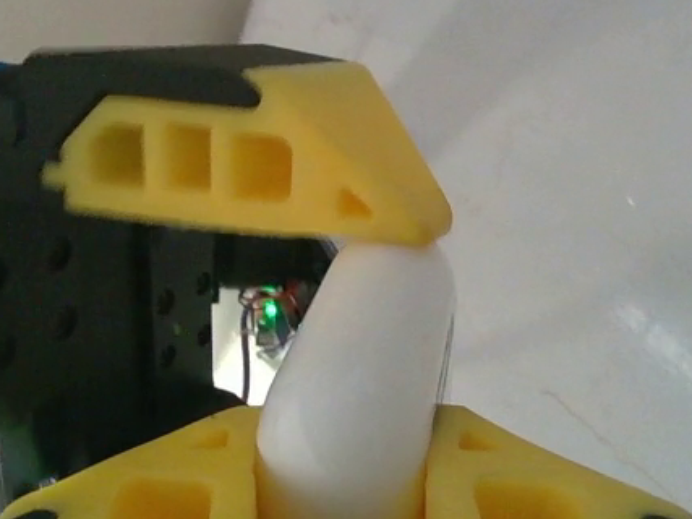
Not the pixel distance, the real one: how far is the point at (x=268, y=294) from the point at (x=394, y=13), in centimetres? 25.5 cm
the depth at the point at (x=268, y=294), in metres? 0.554 m
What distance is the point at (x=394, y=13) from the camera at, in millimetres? 438 mm
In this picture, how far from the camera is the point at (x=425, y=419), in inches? 3.1 in
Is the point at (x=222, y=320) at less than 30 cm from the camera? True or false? false
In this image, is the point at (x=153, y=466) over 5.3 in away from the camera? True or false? false
